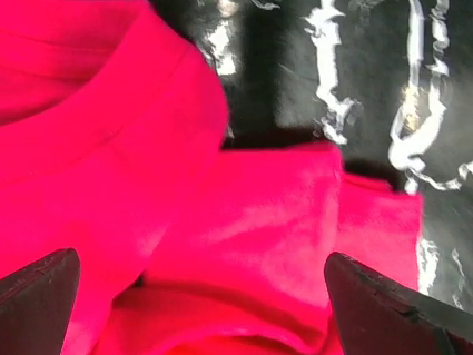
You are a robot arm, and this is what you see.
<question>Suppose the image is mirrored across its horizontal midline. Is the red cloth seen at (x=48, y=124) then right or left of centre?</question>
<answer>left</answer>
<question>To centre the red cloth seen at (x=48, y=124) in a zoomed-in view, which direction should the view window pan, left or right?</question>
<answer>left</answer>
